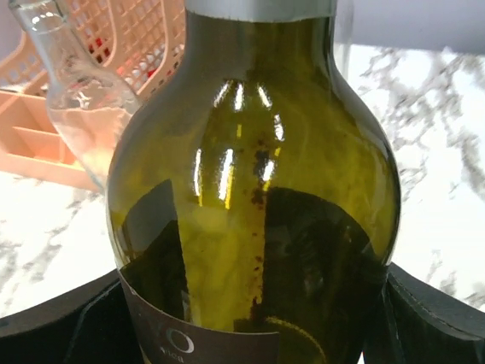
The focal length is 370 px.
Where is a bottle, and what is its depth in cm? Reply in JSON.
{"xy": [253, 190], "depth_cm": 6.5}
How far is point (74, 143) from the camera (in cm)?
28.4
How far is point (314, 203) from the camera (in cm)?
6.9
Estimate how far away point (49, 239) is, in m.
0.43
